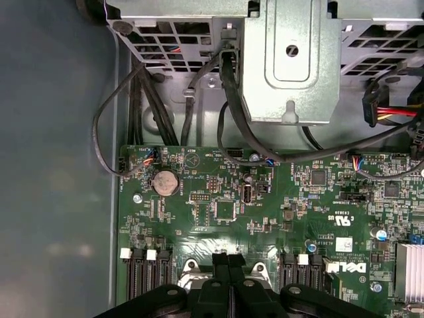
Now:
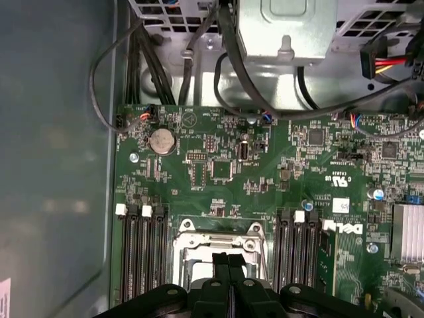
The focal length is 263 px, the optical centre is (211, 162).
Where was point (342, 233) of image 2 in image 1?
[345, 272]
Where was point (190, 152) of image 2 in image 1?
[193, 192]
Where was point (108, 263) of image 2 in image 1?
[113, 304]
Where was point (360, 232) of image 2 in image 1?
[364, 271]
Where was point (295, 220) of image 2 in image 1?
[299, 263]
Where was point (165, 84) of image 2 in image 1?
[167, 123]
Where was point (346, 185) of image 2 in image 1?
[349, 224]
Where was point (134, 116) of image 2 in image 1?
[136, 157]
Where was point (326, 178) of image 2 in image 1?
[329, 217]
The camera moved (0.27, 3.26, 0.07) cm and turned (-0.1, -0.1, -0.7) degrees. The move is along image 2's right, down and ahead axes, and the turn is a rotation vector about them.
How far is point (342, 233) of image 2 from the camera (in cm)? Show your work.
Same point in image 1: (345, 272)
Lens distortion: small
With the camera's turn undone = (345, 272) rotated by (0.1, 0.1, 0.7) degrees = (344, 273)
Disparity in y = 273 − 233 = 40 px
Pixels from centre = 273 − 162 = 111 px
Depth = (focal length × move down − pixels from centre × move ahead) ÷ disparity = (263 × 3.26 − 111 × 0.07) ÷ 40 = (857.38 − 7.77) ÷ 40 = 849.61 ÷ 40 = 21.2 cm
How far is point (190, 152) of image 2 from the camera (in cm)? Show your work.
Same point in image 1: (193, 192)
Lens distortion: small
With the camera's turn undone = (193, 192) rotated by (0.1, 0.1, 0.7) degrees = (193, 191)
Disparity in y = 191 − 152 = 39 px
Pixels from centre = 191 − 162 = 29 px
Depth = (focal length × move down − pixels from centre × move ahead) ÷ disparity = (263 × 3.26 − 29 × 0.07) ÷ 39 = (857.38 − 2.03) ÷ 39 = 855.35 ÷ 39 = 21.9 cm
